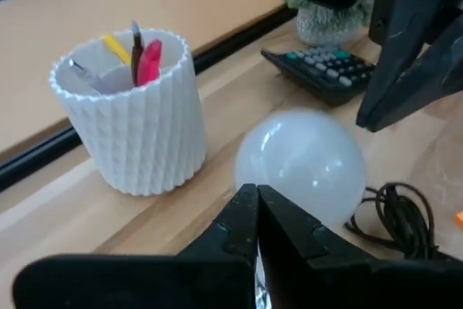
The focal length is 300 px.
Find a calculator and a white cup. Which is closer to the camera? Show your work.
Calculator: at (328, 71), depth: about 38.0 cm
White cup: at (138, 125), depth: about 22.6 cm
Compare the depths: 22.6 < 38.0
Closer to the camera: white cup
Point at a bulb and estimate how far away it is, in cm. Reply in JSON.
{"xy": [300, 154], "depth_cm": 12.8}
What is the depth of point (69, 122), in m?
0.399
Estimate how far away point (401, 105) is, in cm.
11.9
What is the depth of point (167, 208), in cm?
28.0
